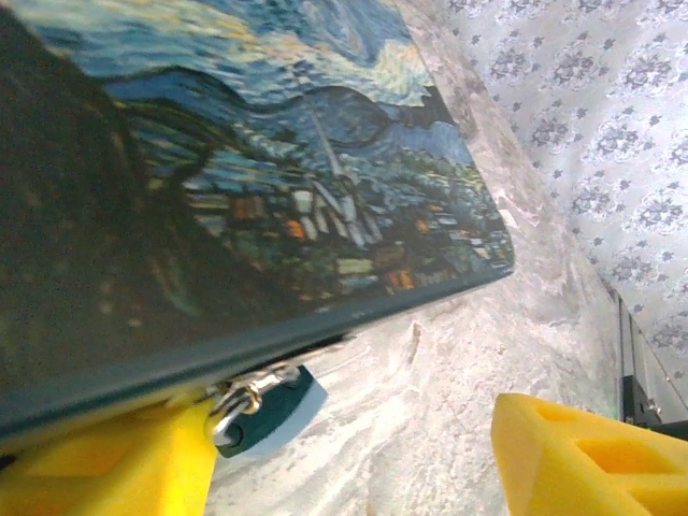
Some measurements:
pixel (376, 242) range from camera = 9 cm
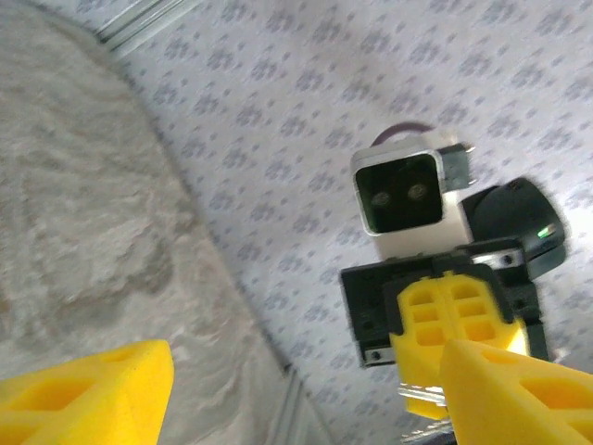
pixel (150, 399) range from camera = 8 cm
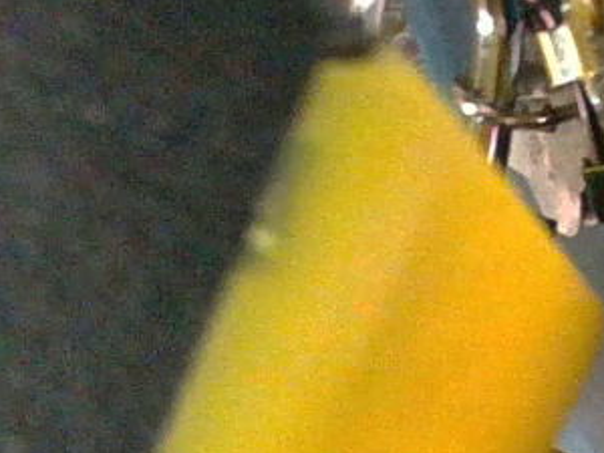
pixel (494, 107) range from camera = 7 cm
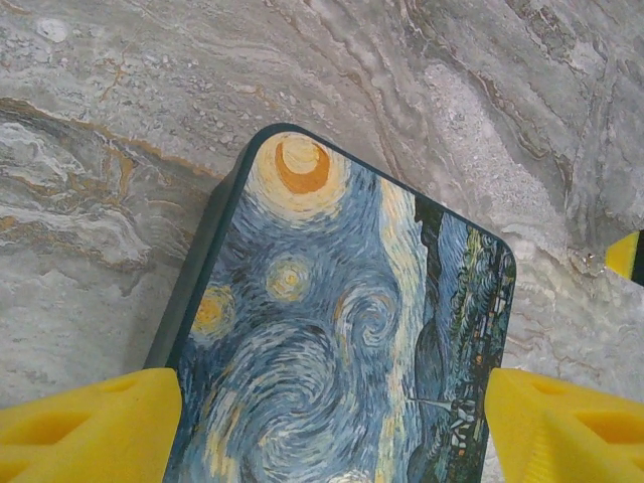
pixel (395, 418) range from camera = 14 cm
